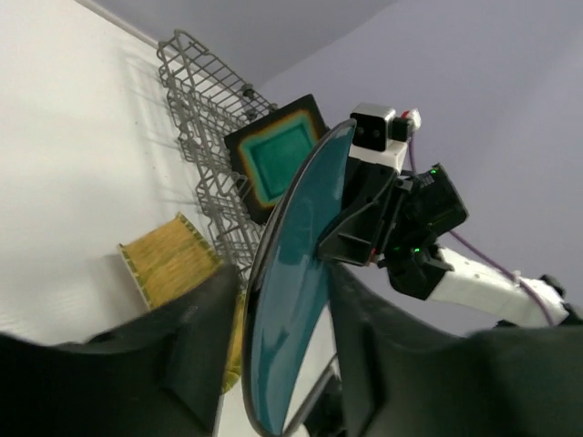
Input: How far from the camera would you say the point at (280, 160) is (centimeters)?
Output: 71.6
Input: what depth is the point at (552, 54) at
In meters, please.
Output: 0.763
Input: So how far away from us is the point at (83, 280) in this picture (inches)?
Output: 13.4
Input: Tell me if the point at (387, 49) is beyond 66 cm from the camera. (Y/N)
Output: Y
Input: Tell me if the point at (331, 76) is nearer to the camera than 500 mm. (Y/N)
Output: N
